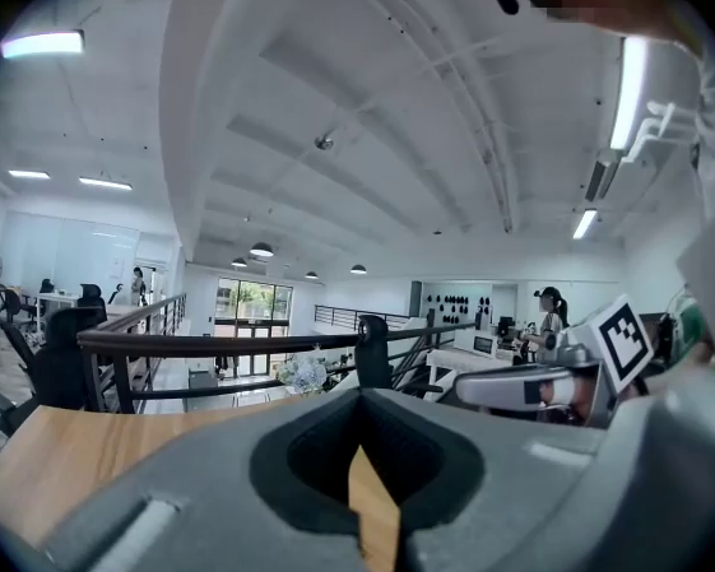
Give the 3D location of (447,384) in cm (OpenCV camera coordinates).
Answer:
(122.5, 131.4, 225.2)

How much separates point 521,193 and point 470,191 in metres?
0.90

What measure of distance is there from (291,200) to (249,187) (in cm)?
91.4

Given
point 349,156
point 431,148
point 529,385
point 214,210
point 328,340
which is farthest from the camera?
point 214,210

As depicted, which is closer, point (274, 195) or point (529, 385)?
point (529, 385)

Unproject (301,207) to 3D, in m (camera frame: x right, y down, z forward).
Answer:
(-1.250, -1.782, 4.094)

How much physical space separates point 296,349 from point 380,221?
4.50m

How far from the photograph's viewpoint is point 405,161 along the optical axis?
2428mm

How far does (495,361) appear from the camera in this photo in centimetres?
143.9

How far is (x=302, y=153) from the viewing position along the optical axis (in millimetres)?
2607

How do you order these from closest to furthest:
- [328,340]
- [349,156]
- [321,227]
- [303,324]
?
[328,340] < [349,156] < [321,227] < [303,324]

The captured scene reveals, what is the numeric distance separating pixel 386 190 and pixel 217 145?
3.00 m

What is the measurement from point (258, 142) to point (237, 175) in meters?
1.03

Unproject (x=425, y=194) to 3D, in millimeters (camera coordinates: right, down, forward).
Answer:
(1286, -1779, 3421)

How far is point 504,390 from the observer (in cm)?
10.9

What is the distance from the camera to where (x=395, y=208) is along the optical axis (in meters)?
4.18

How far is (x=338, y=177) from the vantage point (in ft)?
10.48

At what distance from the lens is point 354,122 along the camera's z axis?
195.1 centimetres

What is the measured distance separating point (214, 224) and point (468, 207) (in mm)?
6266

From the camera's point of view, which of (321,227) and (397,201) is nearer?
(397,201)

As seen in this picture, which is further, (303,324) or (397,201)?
(303,324)

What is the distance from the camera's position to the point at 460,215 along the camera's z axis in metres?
3.94

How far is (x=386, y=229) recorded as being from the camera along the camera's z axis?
5267 mm
